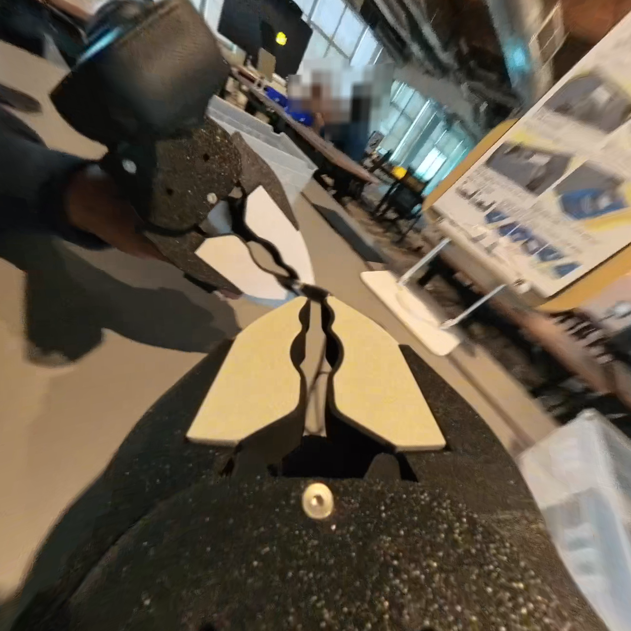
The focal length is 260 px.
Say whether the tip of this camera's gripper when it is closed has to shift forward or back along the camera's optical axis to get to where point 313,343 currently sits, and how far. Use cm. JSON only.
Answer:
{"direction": "forward", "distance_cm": 18.0}

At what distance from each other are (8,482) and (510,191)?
701mm

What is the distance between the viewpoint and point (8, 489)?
5.21 inches

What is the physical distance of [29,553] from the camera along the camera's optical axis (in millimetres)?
123

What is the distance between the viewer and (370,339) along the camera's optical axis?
0.098 metres

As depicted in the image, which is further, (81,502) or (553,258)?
(553,258)

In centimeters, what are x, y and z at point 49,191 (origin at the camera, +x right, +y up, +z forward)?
(-17.8, 8.3, 17.6)

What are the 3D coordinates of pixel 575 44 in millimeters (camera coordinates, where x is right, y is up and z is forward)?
(3383, 3515, 3439)

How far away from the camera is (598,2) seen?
3014 mm

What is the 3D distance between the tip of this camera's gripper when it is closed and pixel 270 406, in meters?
0.081

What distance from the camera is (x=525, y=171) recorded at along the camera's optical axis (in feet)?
1.575

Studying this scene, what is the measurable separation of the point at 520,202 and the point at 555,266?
133 mm

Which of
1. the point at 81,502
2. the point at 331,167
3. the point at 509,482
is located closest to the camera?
the point at 509,482

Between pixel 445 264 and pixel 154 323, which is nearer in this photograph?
pixel 154 323

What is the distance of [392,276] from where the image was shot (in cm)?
63.8

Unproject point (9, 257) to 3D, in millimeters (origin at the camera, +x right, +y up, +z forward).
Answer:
(-246, 47, 213)

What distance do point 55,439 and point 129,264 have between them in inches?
6.88

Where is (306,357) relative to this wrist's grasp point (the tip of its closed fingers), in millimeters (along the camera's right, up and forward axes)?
(-11, -56, 158)

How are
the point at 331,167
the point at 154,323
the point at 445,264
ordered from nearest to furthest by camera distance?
1. the point at 154,323
2. the point at 445,264
3. the point at 331,167

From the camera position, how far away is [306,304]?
11.9 centimetres

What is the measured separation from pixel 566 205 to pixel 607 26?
4909 millimetres

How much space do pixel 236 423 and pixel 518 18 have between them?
477.0 centimetres

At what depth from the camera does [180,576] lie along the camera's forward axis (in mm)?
41

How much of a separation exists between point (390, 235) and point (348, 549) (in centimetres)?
486.5

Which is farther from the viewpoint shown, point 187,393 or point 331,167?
point 331,167

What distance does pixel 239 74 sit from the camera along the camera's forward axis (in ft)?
11.330

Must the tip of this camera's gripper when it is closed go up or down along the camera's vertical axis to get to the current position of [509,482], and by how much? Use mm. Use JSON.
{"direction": "down", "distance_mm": 45}
